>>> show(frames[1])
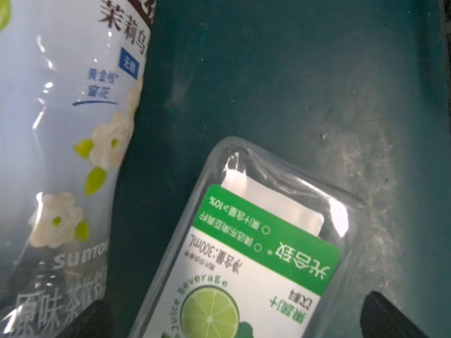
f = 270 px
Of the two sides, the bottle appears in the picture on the left.
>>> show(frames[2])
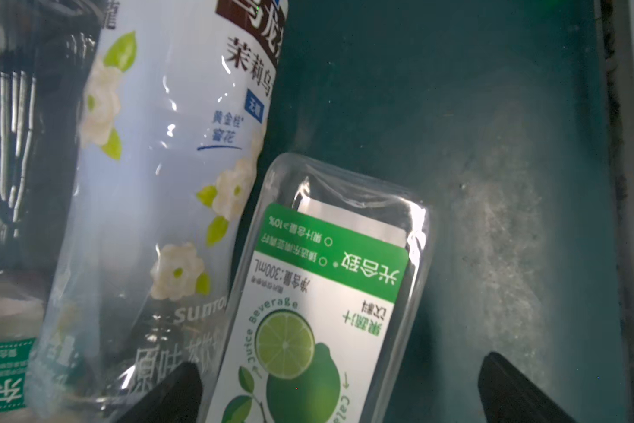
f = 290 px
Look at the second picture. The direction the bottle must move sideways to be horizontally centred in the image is right.
